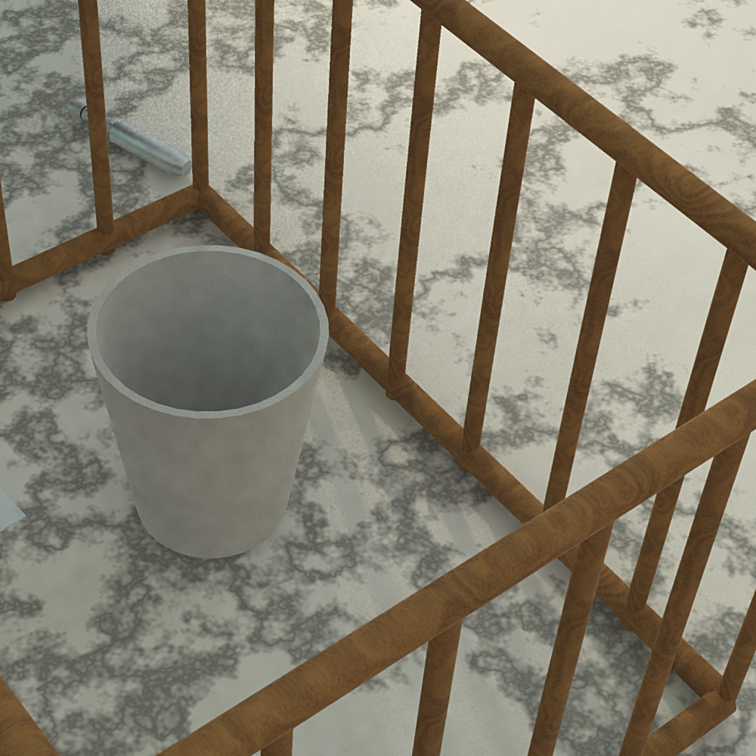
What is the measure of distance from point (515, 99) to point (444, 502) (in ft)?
0.608

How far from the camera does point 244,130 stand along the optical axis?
0.808m

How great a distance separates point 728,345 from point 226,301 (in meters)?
0.230

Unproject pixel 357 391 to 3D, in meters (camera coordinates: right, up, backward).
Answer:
(-0.008, -0.006, -0.700)

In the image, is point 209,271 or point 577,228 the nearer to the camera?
point 209,271

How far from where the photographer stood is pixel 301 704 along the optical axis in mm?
371

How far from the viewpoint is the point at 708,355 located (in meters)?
0.519

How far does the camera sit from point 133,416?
57.4cm

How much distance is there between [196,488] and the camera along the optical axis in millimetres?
598

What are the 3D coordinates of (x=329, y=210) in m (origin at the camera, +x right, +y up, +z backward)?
(-0.019, 0.066, -0.670)

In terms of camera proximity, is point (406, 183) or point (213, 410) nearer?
point (406, 183)

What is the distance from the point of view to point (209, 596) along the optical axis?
2.059 ft

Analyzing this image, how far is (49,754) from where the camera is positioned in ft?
1.177

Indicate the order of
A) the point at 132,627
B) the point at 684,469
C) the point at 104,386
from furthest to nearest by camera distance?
the point at 132,627 → the point at 104,386 → the point at 684,469

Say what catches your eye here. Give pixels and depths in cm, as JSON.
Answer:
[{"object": "cup", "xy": [209, 360], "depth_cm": 64.7}]

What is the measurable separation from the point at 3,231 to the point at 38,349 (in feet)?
0.166

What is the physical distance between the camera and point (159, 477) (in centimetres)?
59.9

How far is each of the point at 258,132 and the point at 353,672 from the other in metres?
0.353
